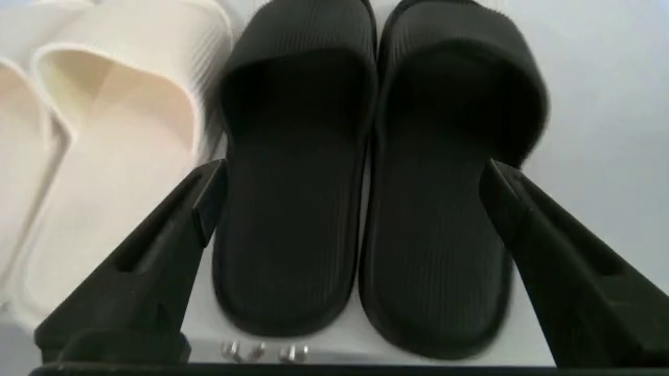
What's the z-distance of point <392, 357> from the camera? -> 206 millimeters
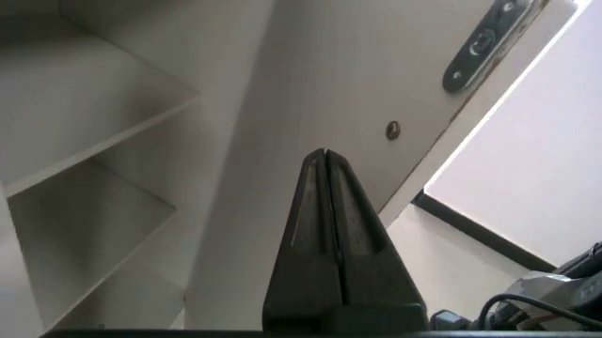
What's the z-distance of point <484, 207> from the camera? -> 1271 millimeters
